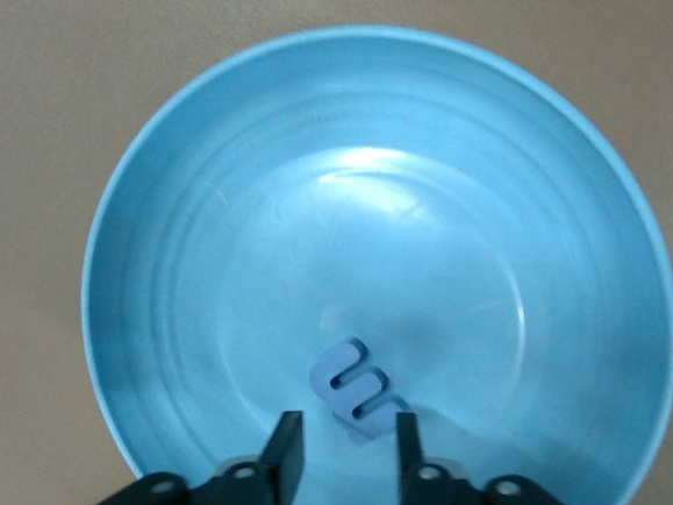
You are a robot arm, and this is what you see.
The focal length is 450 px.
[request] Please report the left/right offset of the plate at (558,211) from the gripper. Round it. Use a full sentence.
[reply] I need to move sideways to line up with the plate, and the move is 7 cm to the right.
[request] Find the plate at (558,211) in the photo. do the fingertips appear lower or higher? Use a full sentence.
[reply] The fingertips are lower in the photo.
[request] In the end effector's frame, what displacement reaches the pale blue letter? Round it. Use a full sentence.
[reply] The fingertips will meet the pale blue letter after a gripper-frame move of 0 cm to the right, 2 cm up and 1 cm forward.
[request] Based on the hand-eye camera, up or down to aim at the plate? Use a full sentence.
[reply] To point right at the plate, the image-frame shift for the gripper is up.
